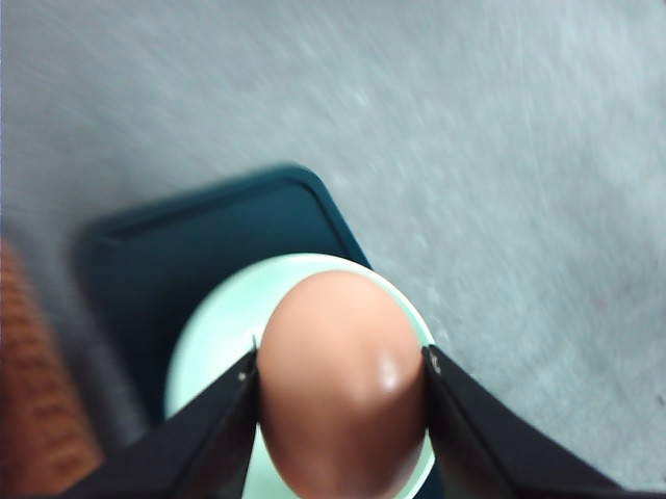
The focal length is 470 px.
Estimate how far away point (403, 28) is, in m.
0.459
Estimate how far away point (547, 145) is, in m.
0.459
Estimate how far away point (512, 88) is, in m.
0.476
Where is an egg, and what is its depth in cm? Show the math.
Position in the image: (340, 361)
Endpoints: (260, 387), (423, 382)
Size in the image = √((423 − 260)² + (387 − 382)²) = 163 px
Real size ≈ 3.8 cm
Depth = focal length × real size / size in the image = 470 × 3.8 / 163 = 11.0 cm
